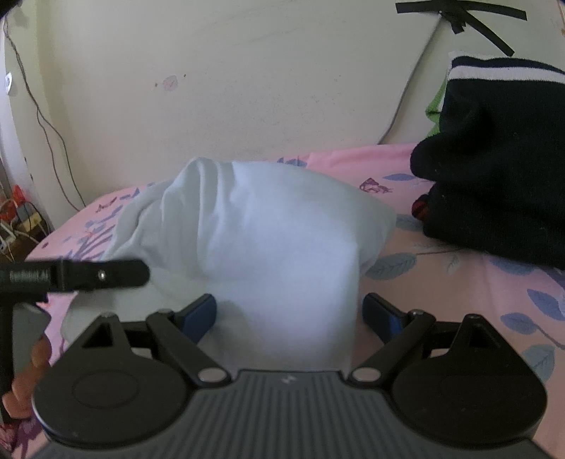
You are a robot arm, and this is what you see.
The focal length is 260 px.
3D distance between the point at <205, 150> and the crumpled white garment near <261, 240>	16.4 in
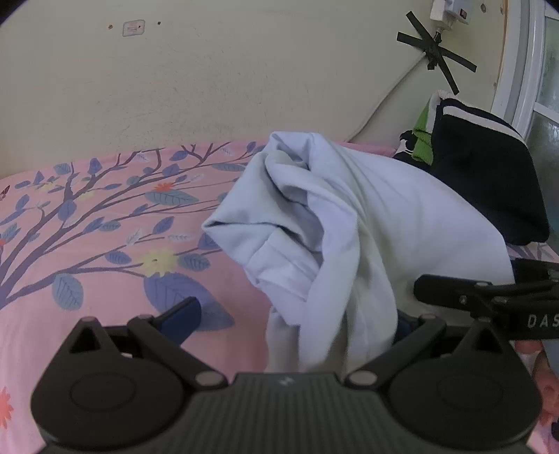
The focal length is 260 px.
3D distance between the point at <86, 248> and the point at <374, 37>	19.2 in
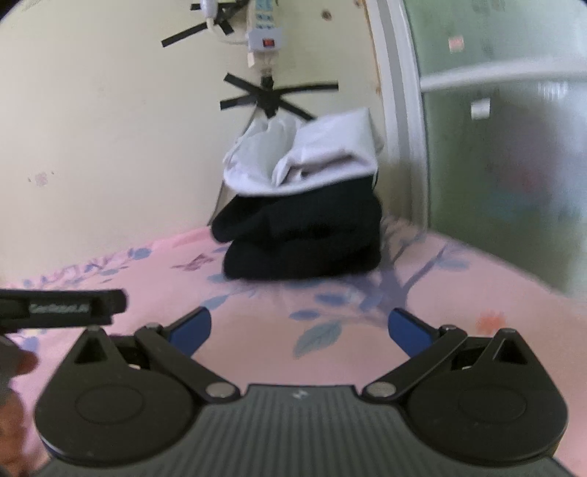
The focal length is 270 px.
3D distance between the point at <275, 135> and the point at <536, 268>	17.2 in
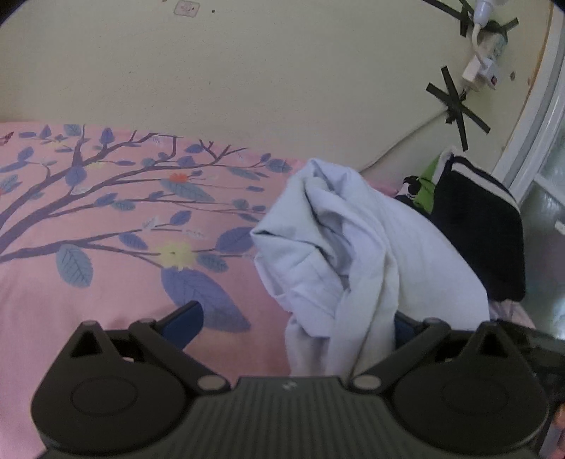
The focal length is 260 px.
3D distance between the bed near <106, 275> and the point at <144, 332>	3.7 in
